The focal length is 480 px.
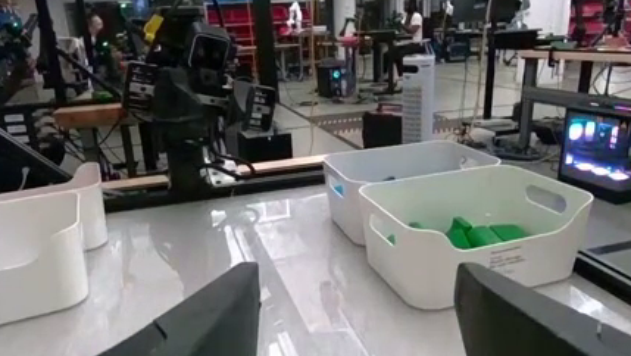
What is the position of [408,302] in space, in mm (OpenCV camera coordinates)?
(84, 113, 430)

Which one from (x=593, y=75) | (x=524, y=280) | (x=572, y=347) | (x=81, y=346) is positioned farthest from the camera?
(x=593, y=75)

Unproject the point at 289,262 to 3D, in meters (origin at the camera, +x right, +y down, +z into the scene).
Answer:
(-0.030, 0.095, 0.529)

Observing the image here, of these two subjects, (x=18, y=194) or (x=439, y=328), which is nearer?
(x=439, y=328)

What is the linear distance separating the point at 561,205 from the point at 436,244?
186mm

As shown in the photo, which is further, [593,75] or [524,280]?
[593,75]

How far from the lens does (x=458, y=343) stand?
38.4 cm

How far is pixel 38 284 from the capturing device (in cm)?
43.2

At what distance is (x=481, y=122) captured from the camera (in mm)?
4325

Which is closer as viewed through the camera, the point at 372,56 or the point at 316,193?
the point at 316,193

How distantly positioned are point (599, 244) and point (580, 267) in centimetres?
224.6

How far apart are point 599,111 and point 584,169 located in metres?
0.370

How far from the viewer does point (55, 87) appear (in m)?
2.186

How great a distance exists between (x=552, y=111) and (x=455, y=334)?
4.131m

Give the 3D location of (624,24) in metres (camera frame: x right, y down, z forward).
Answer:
(2.211, -1.096, 3.502)

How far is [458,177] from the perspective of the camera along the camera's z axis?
0.539 meters

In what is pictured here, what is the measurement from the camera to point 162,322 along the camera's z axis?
0.073m

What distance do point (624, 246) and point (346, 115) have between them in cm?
261.4

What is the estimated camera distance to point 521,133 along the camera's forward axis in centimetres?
386.7

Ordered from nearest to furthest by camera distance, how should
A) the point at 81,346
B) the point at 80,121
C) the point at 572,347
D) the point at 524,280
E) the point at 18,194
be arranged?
the point at 572,347
the point at 81,346
the point at 524,280
the point at 18,194
the point at 80,121

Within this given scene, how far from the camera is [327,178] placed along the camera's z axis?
0.616 metres

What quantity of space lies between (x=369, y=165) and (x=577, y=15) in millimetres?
3585

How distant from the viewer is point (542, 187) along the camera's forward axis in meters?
0.513
